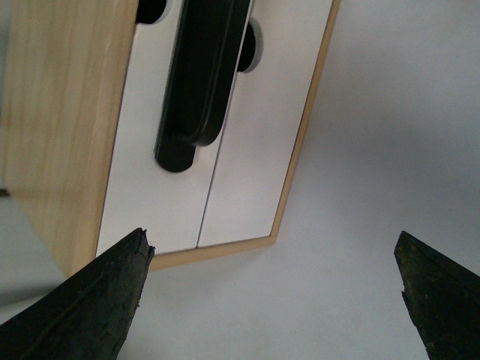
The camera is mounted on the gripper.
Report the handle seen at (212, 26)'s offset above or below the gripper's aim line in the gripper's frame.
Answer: 2.4 inches up.
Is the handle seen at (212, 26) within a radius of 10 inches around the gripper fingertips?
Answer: Yep.
